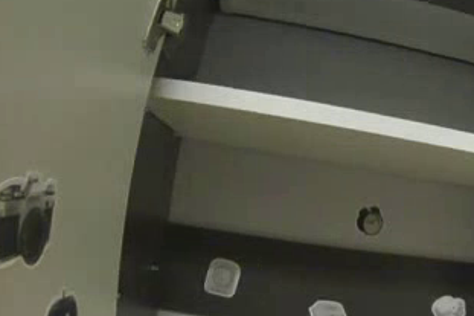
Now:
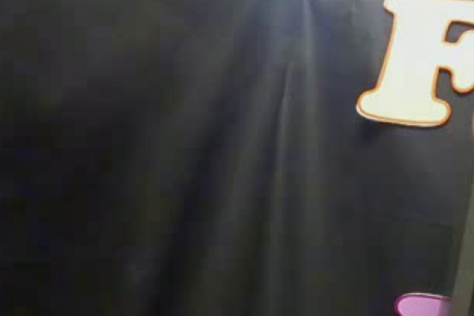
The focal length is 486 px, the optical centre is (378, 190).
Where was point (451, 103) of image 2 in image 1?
hidden
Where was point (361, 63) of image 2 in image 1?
hidden
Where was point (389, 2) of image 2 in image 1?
out of view
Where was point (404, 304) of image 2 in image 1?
hidden
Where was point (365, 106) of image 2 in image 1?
hidden
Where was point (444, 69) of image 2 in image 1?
hidden
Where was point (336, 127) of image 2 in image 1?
hidden
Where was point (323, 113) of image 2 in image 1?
hidden
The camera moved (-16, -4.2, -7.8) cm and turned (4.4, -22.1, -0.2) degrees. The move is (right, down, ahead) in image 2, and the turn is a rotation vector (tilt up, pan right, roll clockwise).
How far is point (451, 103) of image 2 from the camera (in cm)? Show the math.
Same point in image 1: hidden, so can't triangulate
Estimated depth ~ 98.0 cm
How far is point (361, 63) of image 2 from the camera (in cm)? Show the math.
Same point in image 1: hidden, so can't triangulate
Estimated depth ~ 105.7 cm
